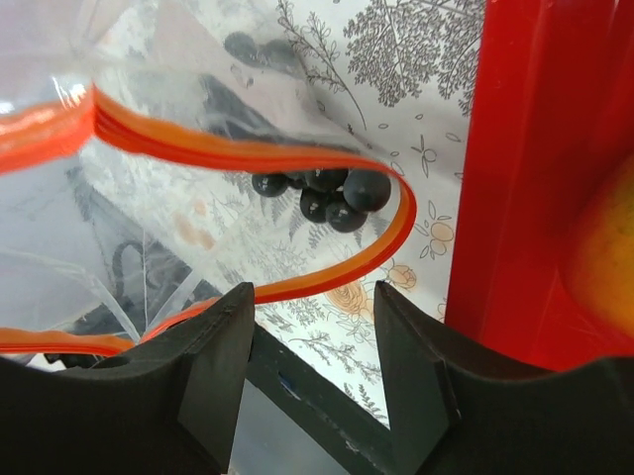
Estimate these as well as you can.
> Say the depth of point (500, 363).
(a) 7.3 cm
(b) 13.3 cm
(a) 7.3 cm
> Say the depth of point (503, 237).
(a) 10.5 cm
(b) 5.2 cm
(a) 10.5 cm
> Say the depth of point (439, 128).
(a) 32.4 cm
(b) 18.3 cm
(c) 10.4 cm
(b) 18.3 cm
